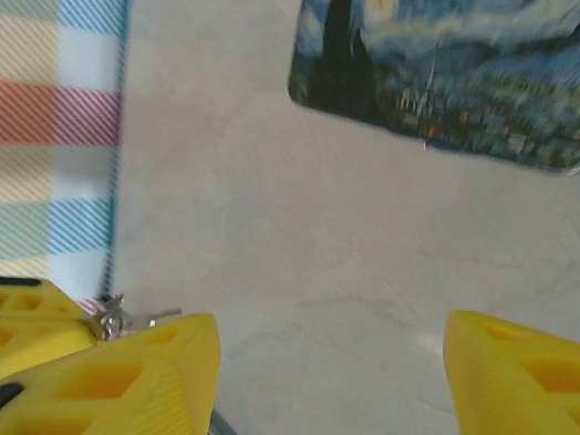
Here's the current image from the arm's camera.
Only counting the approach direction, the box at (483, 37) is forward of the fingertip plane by 12 centimetres.
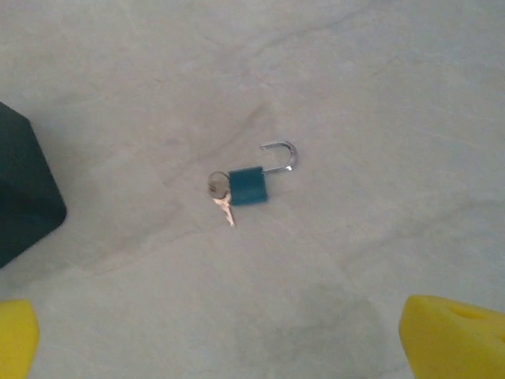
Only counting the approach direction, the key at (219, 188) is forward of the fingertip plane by 17 centimetres.
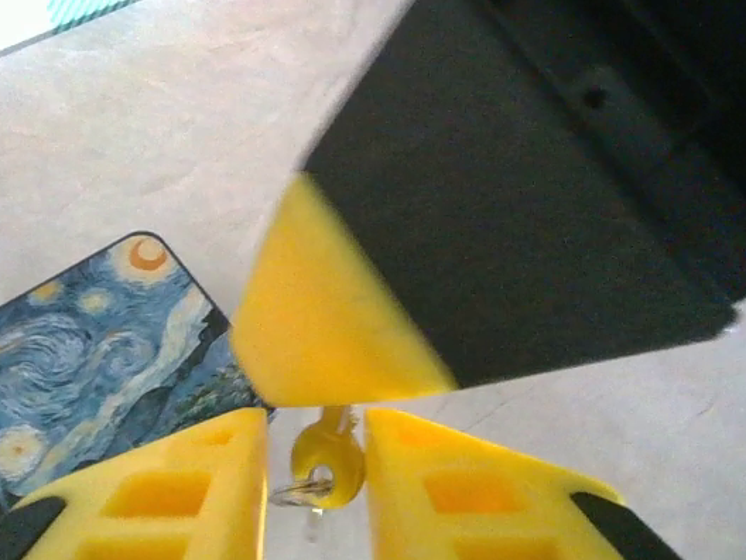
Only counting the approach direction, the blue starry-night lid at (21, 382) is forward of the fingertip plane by 13 centimetres.
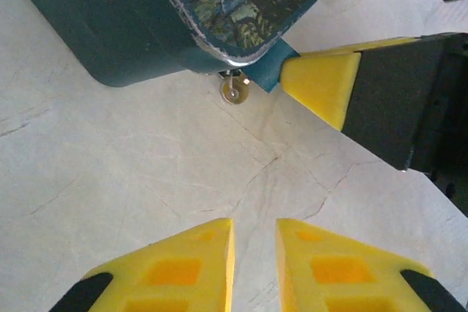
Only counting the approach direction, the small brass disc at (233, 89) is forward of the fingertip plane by 9 centimetres.
